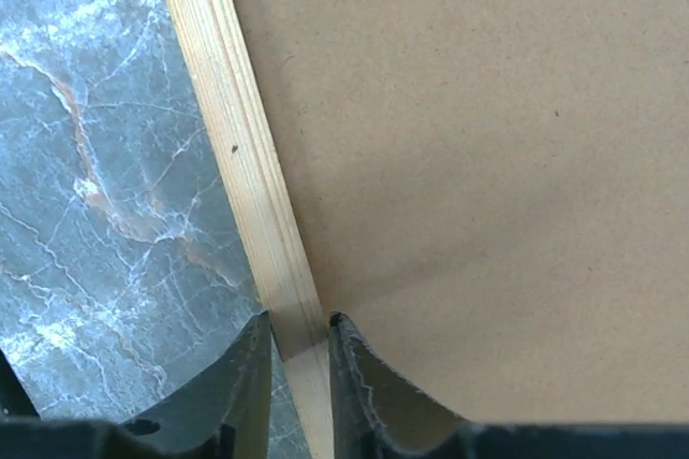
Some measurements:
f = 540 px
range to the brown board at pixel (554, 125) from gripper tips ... 95 mm
